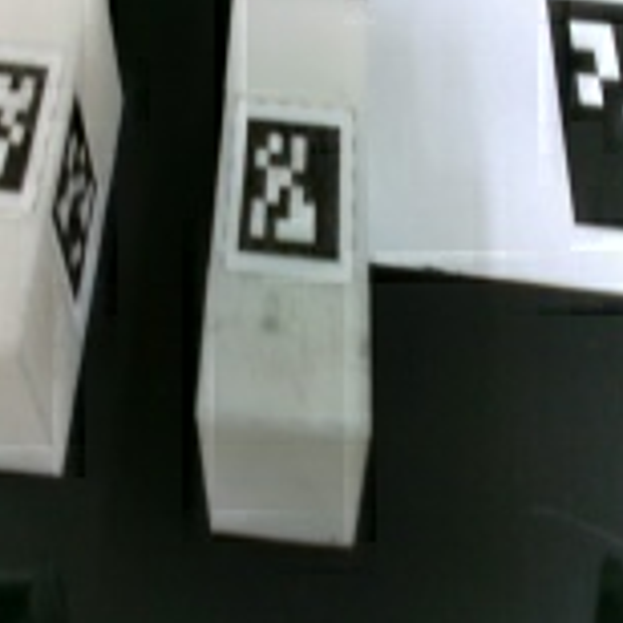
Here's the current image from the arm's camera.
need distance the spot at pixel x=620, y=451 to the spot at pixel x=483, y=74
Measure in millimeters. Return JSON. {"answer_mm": 67}
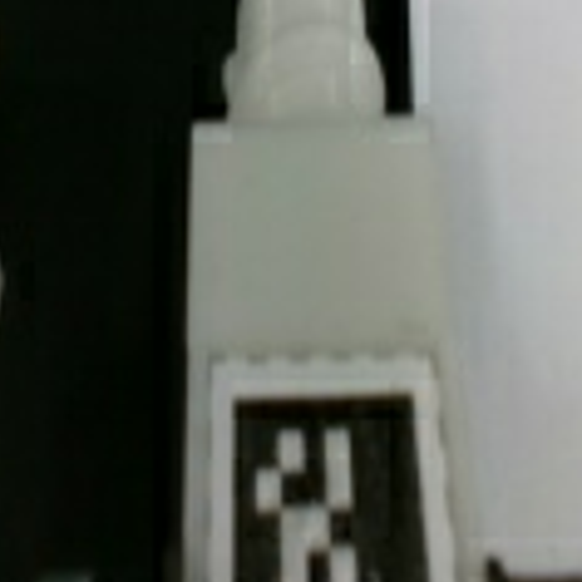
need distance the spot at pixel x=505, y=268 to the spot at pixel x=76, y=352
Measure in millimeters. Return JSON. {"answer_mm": 68}
